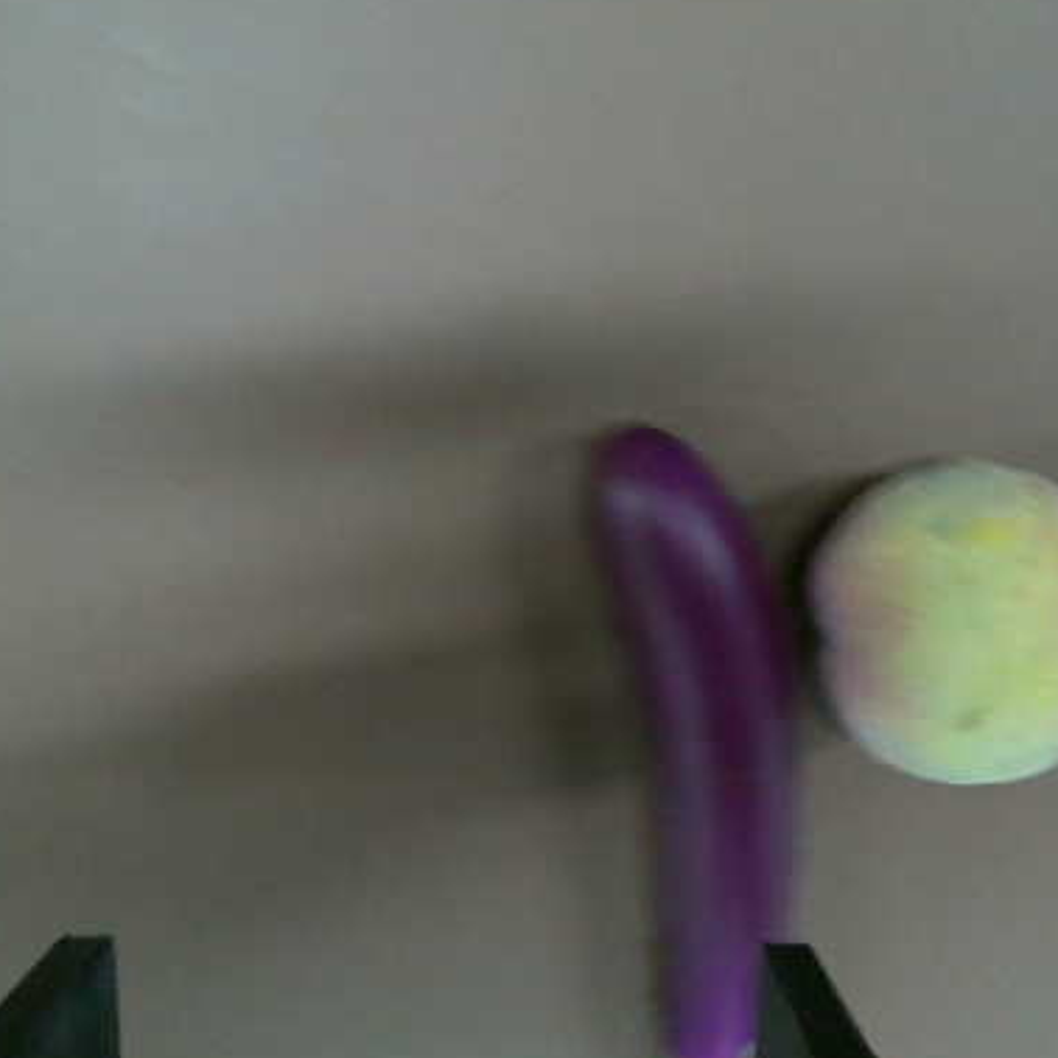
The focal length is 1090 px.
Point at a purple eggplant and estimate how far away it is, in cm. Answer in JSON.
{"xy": [698, 603], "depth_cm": 26.8}
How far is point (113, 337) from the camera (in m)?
0.259
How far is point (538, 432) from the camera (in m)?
0.283
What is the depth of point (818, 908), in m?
0.340
